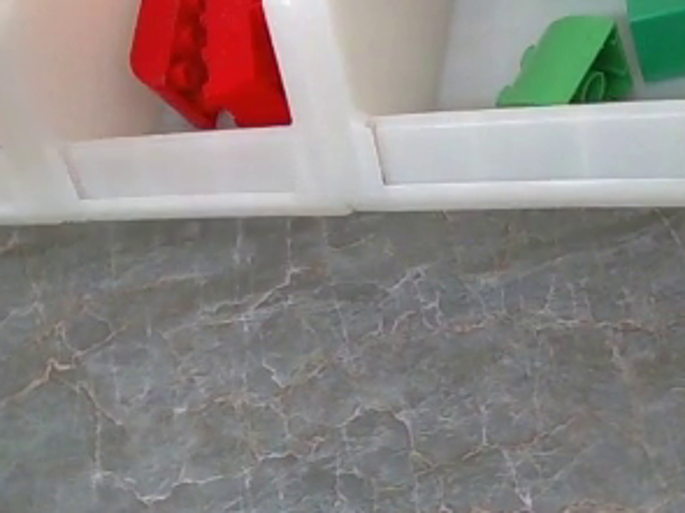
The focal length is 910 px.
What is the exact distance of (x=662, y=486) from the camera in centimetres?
23.5

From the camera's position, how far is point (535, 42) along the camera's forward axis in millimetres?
308

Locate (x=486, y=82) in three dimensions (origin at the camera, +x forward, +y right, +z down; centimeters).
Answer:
(31.0, 4.9, -5.9)

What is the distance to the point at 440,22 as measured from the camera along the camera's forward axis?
12.44 inches

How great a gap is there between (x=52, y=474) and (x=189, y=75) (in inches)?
6.03

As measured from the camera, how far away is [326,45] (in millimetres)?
260

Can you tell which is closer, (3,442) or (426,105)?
(426,105)

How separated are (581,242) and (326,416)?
3.88 inches

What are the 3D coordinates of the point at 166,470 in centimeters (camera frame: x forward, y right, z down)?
(31.5, -6.0, 7.4)

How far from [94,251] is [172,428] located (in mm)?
89

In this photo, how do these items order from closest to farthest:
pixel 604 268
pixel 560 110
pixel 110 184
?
pixel 560 110 → pixel 604 268 → pixel 110 184

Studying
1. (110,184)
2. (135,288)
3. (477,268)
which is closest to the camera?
(477,268)

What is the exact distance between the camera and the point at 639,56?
27.0 centimetres

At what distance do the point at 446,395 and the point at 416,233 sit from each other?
0.192 ft

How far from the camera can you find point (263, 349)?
0.316 metres

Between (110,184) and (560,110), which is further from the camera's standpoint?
(110,184)

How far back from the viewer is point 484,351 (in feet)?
0.906

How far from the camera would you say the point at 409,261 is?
30.3 cm

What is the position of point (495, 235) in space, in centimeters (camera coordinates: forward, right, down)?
(29.1, 5.0, -0.7)

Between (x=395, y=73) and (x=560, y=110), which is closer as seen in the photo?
(x=560, y=110)

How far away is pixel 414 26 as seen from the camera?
0.300m

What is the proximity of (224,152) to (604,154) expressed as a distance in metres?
0.122

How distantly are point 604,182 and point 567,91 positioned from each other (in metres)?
0.032
